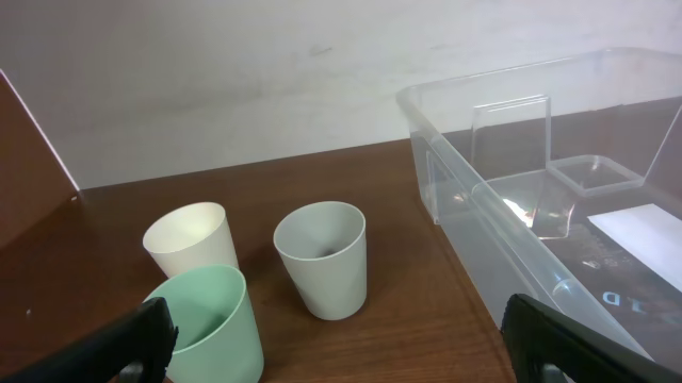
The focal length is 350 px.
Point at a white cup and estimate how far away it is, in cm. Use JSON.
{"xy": [321, 245], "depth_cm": 33.2}
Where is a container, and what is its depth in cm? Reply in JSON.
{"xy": [546, 137], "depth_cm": 42.8}
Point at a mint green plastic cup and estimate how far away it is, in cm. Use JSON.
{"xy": [218, 351], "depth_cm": 21.4}
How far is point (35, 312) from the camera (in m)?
0.38
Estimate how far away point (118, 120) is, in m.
0.60
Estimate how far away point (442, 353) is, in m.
0.26
